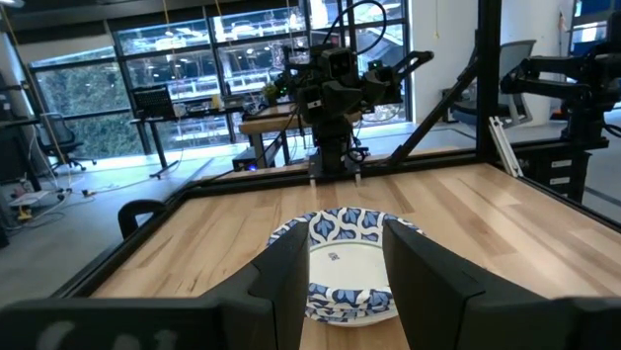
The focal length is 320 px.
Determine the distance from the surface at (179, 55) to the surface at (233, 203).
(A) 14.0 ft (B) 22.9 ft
(A)
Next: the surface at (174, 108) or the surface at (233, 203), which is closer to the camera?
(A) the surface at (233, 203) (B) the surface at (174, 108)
(A)
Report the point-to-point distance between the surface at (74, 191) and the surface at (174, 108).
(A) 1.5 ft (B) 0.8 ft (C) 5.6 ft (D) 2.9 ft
(C)
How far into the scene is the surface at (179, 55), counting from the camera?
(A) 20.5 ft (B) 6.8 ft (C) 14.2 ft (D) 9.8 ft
(C)
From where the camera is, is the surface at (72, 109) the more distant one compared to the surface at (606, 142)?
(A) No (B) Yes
(B)
